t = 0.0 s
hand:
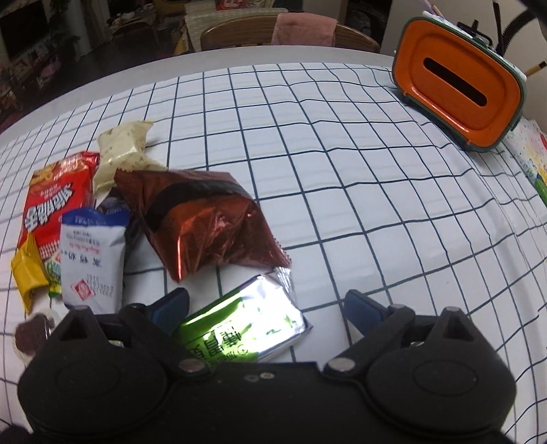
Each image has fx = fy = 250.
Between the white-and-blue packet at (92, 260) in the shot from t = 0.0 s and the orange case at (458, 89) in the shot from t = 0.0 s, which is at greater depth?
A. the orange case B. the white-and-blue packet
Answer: A
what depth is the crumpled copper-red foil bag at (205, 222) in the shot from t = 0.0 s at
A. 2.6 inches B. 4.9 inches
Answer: B
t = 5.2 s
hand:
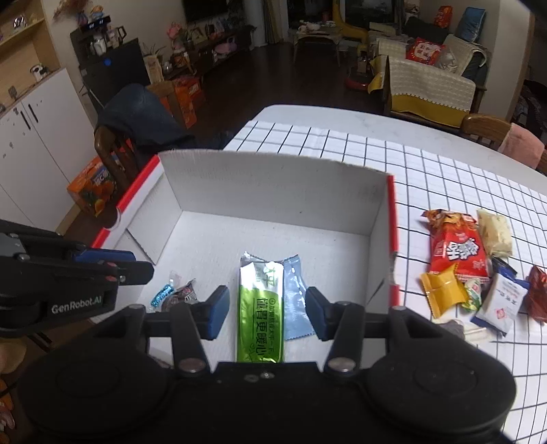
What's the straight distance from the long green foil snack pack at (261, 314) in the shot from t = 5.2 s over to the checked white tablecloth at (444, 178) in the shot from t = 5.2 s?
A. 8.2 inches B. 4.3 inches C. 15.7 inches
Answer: C
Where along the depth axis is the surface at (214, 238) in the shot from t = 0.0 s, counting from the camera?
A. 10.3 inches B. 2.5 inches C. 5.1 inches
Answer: C
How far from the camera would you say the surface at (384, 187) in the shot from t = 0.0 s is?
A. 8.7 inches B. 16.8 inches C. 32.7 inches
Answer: A
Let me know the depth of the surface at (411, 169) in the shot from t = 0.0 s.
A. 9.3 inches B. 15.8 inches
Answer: A
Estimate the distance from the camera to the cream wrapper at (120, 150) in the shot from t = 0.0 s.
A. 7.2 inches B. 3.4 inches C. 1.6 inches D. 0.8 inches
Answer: A
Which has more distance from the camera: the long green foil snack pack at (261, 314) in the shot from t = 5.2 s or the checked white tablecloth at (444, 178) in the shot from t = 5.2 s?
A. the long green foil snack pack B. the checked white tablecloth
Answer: B
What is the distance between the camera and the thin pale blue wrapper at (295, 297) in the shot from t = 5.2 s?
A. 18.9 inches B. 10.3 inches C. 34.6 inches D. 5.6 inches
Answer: B
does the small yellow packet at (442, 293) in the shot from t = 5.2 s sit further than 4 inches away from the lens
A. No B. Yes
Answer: B
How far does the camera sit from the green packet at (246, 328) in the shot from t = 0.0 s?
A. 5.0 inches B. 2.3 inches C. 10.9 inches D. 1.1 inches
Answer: A
